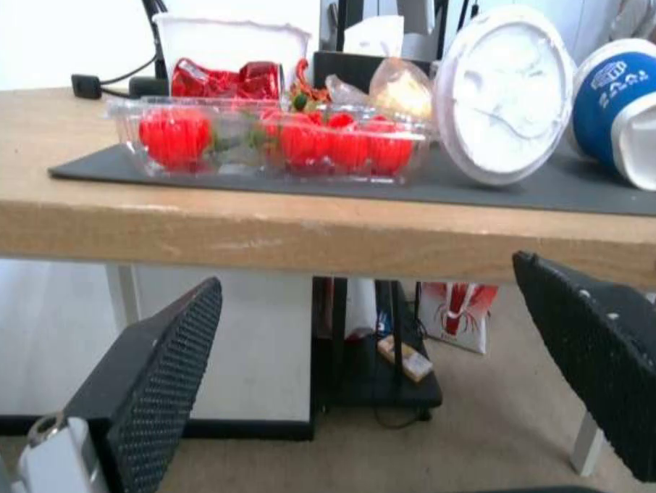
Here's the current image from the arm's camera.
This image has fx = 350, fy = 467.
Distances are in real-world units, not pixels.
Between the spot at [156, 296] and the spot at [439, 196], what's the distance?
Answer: The actual distance between the spot at [156, 296] and the spot at [439, 196] is close to 84.5 centimetres.
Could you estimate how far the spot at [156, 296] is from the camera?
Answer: The distance from the camera to the spot at [156, 296] is 88.5 centimetres.
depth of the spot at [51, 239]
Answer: The camera depth at the spot at [51, 239] is 16.9 centimetres.
